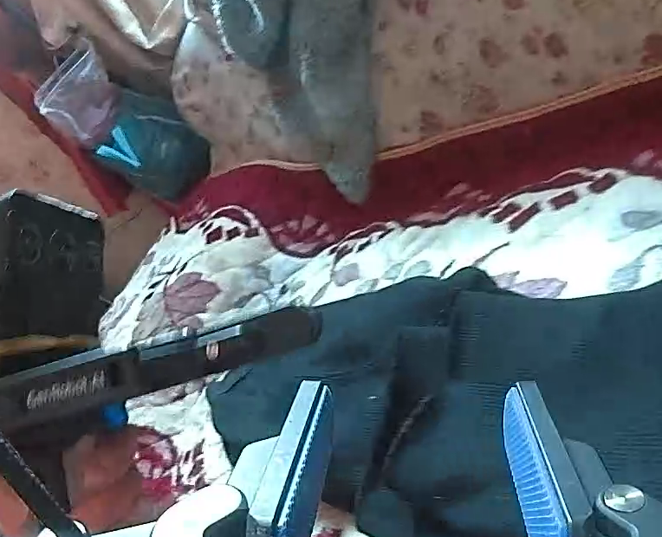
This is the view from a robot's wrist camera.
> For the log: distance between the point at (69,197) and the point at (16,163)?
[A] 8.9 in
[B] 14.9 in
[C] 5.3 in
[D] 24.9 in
A
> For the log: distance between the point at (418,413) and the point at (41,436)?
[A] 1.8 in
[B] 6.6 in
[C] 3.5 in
B
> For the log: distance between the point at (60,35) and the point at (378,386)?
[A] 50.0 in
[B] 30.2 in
A
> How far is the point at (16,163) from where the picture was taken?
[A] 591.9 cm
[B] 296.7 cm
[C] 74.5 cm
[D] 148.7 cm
D
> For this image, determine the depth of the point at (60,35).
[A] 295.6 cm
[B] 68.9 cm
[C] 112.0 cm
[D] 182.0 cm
C
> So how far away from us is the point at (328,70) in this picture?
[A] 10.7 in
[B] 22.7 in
B
